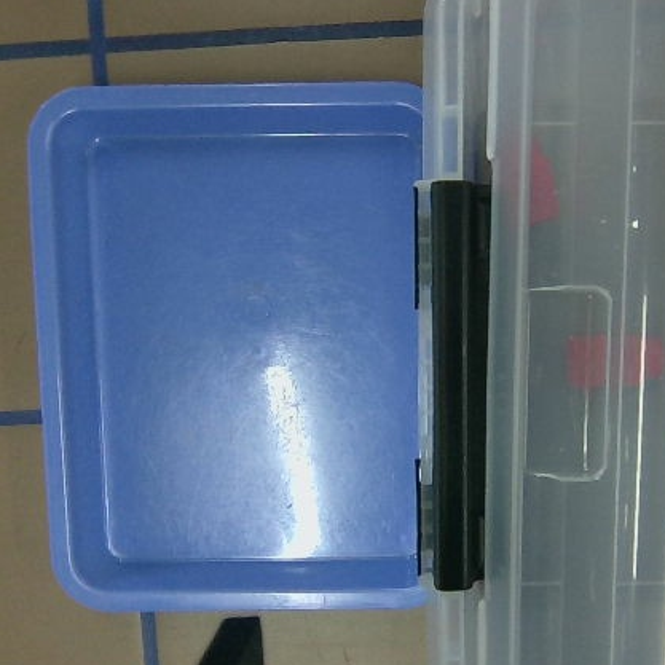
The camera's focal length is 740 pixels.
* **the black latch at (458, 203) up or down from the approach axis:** up
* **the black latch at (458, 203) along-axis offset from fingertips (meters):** 0.162
